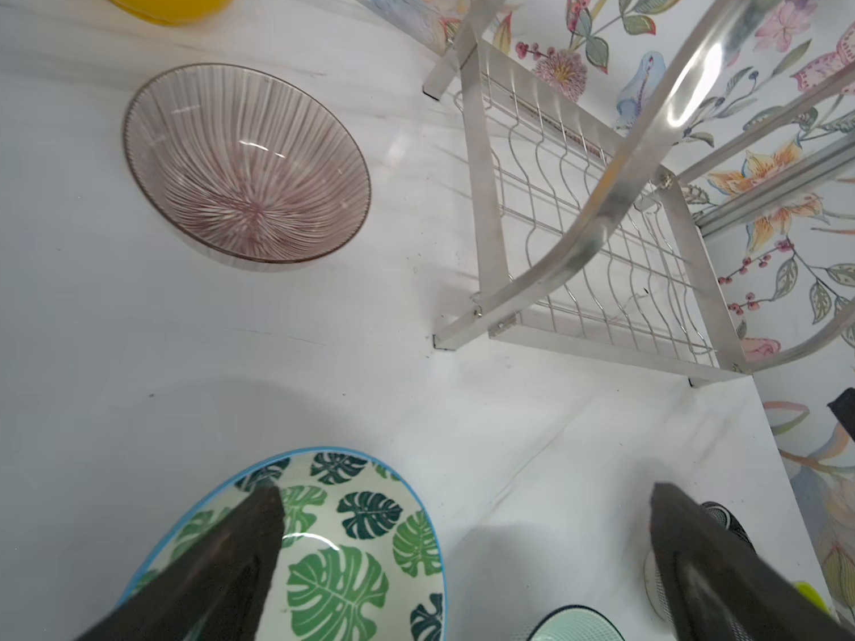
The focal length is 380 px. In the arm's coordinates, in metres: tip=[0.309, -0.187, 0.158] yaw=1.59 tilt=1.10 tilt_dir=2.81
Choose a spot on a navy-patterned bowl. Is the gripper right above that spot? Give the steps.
Navy-patterned bowl: pixel (357, 576)
Where the gripper would land: (311, 522)
Gap right in the picture ≈ 0.027 m
Gap up in the picture ≈ -0.022 m
Picture right, in the arm's axes = (cos(yaw), sin(yaw)) = (cos(1.59), sin(1.59)) = (-0.019, 1.000)
Picture up, in the arm's axes = (-sin(yaw), cos(yaw)) = (-1.000, -0.019)
Move = gap right × picture right + gap up × picture up = 0.027 × (-0.019, 1.000) + (-0.022) × (-1.000, -0.019) = (0.021, 0.027) m
Target = tip + move = (0.309, -0.187) + (0.021, 0.027) = (0.330, -0.160) m
Distance to move = √(0.021² + 0.027²) = 0.034 m
Lined up (within 0.02 m)? 0.034 ≥ 0.02, so no
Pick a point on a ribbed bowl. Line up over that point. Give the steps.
Ribbed bowl: pixel (248, 164)
Where the gripper would land: (311, 522)
Gap right in the picture ≈ -0.076 m
Gap up in the picture ≈ 0.181 m
Picture right, in the arm's axes = (cos(yaw), sin(yaw)) = (cos(1.59), sin(1.59)) = (-0.019, 1.000)
Picture up, in the arm's axes = (-sin(yaw), cos(yaw)) = (-1.000, -0.019)
Move = gap right × picture right + gap up × picture up = -0.076 × (-0.019, 1.000) + 0.181 × (-1.000, -0.019) = (-0.180, -0.079) m
Target = tip + move = (0.309, -0.187) + (-0.180, -0.079) = (0.129, -0.266) m
Distance to move = √((-0.180)² + (-0.079)²) = 0.197 m
Lined up already (within 0.02 m)? 0.197 ≥ 0.02, so no
